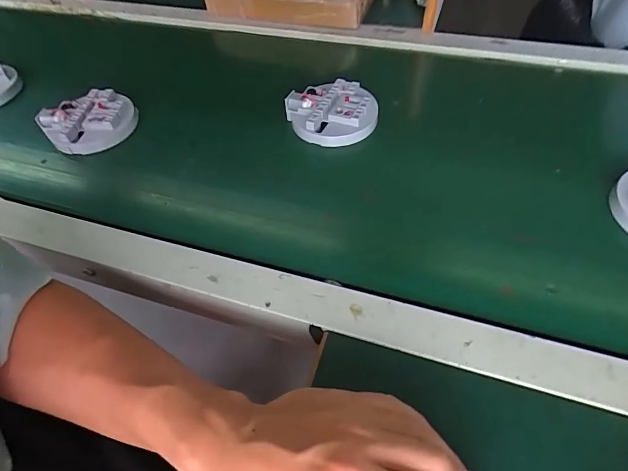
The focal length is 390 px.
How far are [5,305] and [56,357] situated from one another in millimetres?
50

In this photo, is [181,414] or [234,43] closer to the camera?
[181,414]

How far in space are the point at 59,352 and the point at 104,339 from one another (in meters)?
0.029

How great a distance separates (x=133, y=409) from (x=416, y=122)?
56.2 cm

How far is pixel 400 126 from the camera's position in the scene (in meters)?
0.640

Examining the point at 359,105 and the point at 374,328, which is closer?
the point at 374,328

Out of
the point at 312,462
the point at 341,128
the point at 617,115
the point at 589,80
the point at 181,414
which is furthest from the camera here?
the point at 617,115

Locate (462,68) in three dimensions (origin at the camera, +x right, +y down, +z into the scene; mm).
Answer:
(208, -233, 545)

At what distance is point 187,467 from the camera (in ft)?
0.773

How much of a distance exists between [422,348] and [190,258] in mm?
216

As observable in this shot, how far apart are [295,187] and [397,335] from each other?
61.2 cm

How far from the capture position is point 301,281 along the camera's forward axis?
33.9cm

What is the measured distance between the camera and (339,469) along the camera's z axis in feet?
0.660

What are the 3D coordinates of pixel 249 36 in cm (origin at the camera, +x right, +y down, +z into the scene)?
(-10.3, -32.1, 63.1)

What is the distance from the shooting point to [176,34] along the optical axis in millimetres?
661

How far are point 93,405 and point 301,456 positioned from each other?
156 mm

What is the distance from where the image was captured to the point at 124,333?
294mm

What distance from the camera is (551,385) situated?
0.273m

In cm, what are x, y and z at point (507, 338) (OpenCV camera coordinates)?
(14.7, 7.8, 29.5)

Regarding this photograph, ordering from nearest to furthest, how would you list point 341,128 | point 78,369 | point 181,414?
point 181,414 → point 78,369 → point 341,128

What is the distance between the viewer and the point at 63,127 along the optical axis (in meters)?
0.468

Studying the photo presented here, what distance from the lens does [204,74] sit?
0.744 meters

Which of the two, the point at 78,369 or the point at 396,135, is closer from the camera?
the point at 78,369
